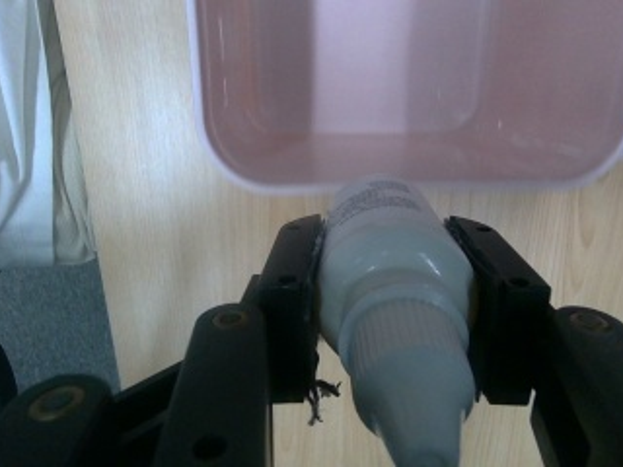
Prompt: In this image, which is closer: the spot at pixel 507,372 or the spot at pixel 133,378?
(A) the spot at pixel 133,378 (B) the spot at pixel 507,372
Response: B

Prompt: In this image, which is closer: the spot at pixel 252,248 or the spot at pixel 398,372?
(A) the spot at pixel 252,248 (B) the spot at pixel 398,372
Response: B

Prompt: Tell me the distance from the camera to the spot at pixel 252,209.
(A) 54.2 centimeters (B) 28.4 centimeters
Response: B

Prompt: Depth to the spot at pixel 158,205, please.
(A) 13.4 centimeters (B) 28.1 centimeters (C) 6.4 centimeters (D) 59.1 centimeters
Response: B

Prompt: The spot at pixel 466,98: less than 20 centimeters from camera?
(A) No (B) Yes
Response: A

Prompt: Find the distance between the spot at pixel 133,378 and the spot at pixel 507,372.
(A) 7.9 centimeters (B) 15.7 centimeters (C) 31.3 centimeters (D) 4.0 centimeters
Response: C

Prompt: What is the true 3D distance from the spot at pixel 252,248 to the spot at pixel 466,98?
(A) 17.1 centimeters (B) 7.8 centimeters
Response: A

